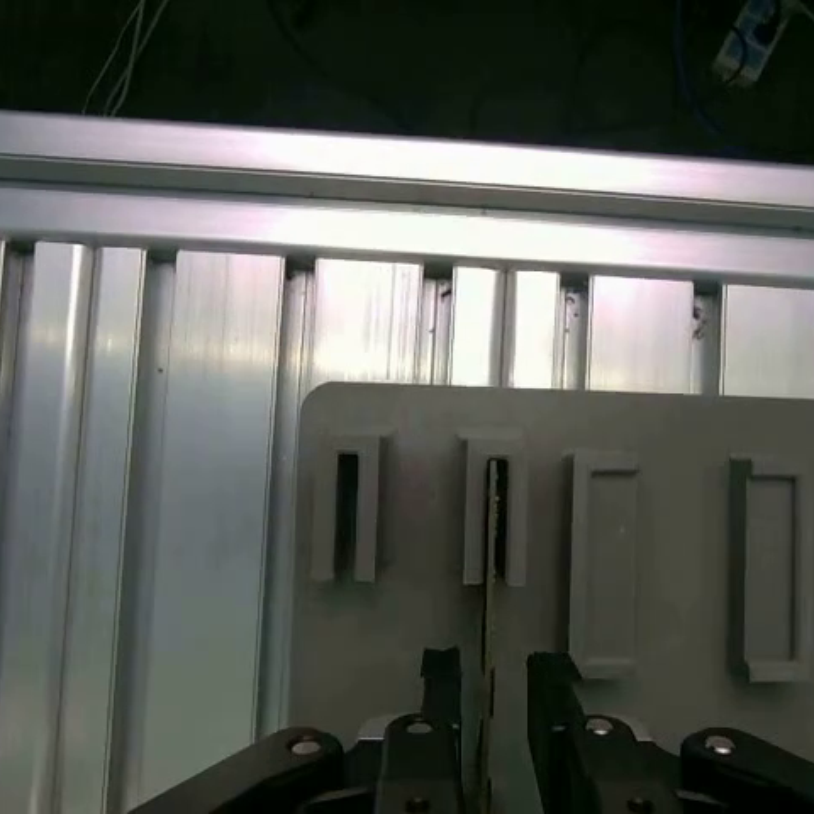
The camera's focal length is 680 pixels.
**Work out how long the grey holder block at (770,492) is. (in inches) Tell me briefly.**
2.3 inches, roughly.

